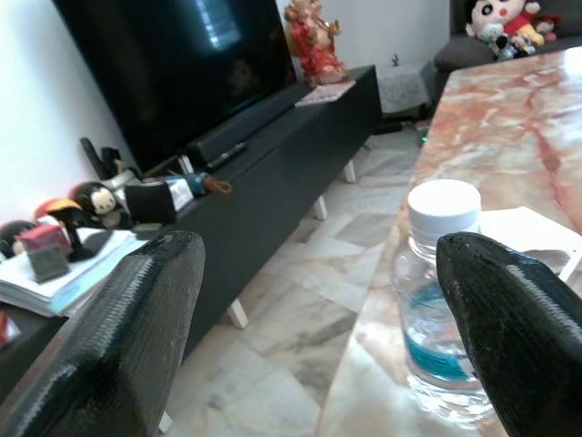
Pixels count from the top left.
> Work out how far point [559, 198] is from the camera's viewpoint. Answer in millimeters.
approximately 340 mm
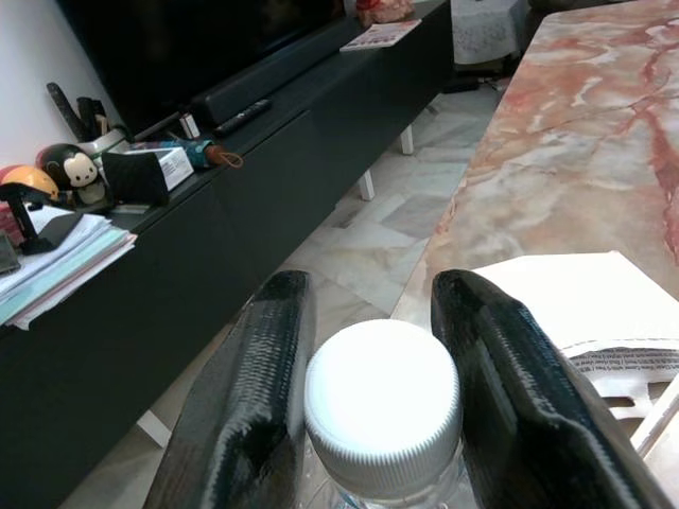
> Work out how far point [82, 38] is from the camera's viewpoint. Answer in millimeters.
approximately 873 mm
